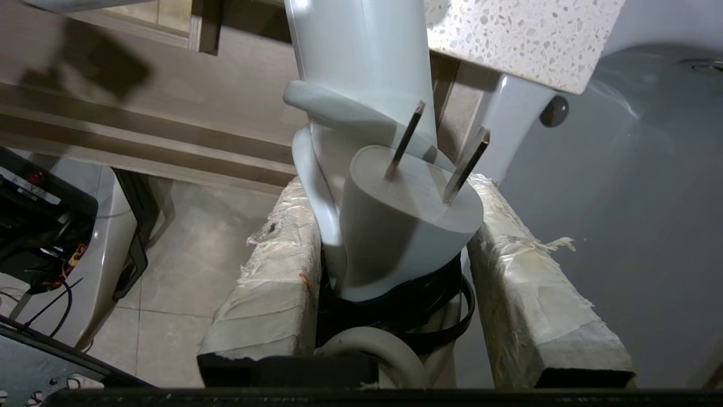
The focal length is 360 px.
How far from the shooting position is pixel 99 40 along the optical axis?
677 millimetres

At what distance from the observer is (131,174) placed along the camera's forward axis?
86.2 cm

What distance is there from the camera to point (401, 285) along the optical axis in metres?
0.110

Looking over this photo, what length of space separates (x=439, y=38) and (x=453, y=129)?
275mm

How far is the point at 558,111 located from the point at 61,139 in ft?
3.160

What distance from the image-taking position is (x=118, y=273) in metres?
0.918

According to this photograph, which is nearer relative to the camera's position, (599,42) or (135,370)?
(599,42)

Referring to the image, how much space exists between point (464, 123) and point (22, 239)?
1065 mm

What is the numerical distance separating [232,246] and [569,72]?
1098 millimetres

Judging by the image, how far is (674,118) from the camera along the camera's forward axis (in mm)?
788

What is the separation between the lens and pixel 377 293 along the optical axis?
0.369 ft

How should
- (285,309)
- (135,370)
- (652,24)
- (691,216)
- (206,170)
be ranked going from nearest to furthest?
(285,309) → (652,24) → (206,170) → (691,216) → (135,370)

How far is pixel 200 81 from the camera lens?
729mm

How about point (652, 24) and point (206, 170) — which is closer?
point (652, 24)

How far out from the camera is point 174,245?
112.7 cm

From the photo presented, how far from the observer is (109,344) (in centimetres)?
121.0

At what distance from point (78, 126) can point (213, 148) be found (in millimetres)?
222

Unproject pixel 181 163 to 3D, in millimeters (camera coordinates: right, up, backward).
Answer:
(-312, 69, -619)

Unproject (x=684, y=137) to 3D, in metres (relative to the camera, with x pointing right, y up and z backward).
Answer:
(0.708, 0.147, -0.802)

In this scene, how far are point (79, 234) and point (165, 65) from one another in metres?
0.503

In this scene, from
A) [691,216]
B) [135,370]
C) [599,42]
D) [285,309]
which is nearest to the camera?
[285,309]

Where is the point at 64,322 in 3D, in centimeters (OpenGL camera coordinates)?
(-76.6, -30.2, -92.1)

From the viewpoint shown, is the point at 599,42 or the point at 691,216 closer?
the point at 599,42
